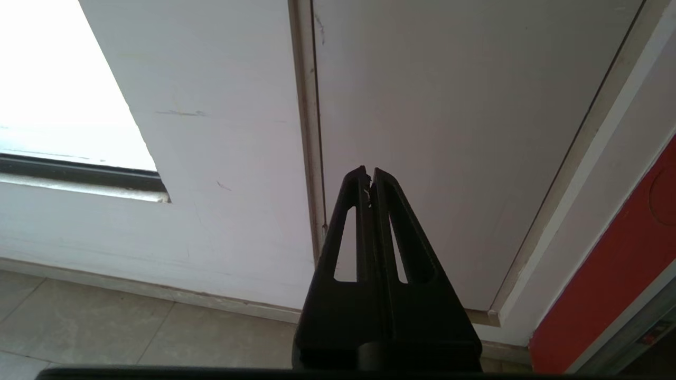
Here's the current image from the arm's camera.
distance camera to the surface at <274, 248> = 0.98 metres
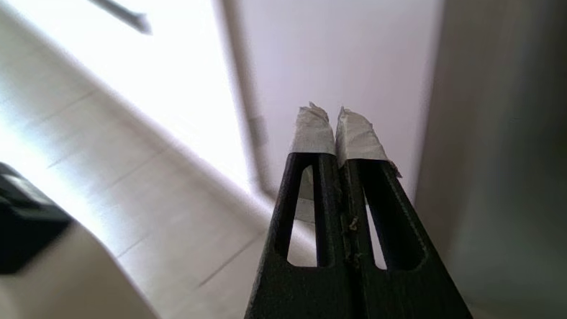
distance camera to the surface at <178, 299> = 1.46 metres
